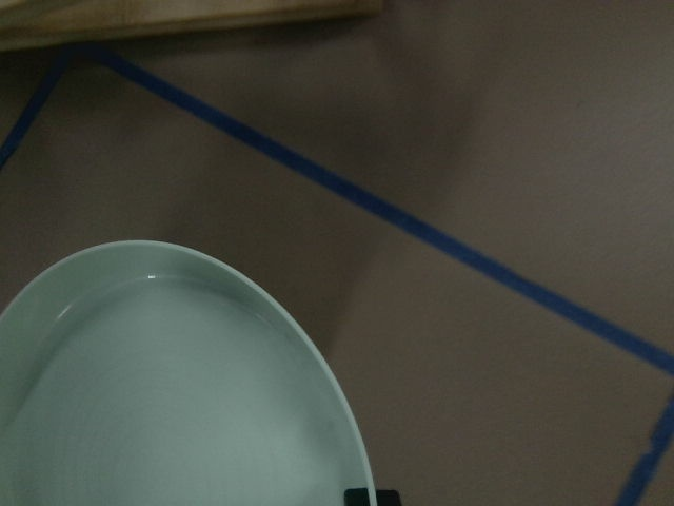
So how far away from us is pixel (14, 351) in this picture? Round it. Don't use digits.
Twenty centimetres
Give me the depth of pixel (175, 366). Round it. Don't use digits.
Nineteen centimetres
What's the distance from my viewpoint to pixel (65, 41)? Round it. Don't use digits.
Twenty-nine centimetres
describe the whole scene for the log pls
A pale, shallow round dish sits at the lower left on a brownish surface, with a small dark gripper tip at its rim near the bottom edge. Blue tape lines mark out part of an outline on the surface, and a piece of light wood shows at the top left. The lighting is dim.
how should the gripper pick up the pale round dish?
Pinch the rim gently, keep it level
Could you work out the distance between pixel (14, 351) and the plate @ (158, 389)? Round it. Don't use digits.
Seven centimetres
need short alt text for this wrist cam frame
Dim tabletop with dish, tape and wood
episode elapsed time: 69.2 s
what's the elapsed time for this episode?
69.2 s
